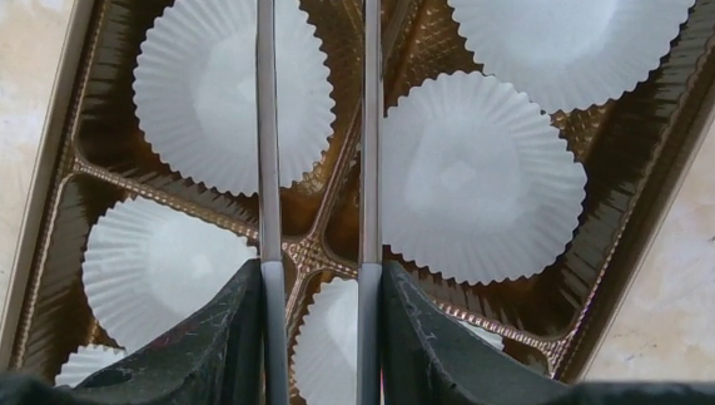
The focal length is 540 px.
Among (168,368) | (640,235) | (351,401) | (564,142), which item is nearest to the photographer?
(168,368)

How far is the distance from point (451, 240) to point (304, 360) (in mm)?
79

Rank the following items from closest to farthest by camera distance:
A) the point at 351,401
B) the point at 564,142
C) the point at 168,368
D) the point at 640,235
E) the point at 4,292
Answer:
the point at 168,368
the point at 640,235
the point at 564,142
the point at 351,401
the point at 4,292

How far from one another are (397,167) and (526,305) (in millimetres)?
73

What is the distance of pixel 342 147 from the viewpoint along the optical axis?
198 mm

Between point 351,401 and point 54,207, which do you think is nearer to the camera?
point 54,207

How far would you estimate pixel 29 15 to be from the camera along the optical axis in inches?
9.08

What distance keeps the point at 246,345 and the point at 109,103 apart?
147 mm

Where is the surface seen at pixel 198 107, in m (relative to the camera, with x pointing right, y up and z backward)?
(-0.063, 0.038, -0.213)

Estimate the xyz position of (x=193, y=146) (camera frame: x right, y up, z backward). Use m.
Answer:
(-0.065, 0.022, -0.211)

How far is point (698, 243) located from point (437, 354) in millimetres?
197

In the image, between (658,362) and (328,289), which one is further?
(658,362)

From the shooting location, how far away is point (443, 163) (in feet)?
0.745

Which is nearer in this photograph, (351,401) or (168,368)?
(168,368)

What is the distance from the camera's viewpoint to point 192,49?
0.207 metres

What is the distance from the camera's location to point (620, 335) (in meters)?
0.242

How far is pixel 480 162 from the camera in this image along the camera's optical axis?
0.226 metres

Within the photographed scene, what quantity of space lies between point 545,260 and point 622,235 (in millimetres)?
36

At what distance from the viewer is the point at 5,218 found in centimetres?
25.2

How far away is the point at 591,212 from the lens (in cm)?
20.3

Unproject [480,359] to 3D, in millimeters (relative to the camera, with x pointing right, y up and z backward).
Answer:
(19, -24, -83)

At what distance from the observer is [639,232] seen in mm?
177

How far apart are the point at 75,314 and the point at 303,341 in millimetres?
101
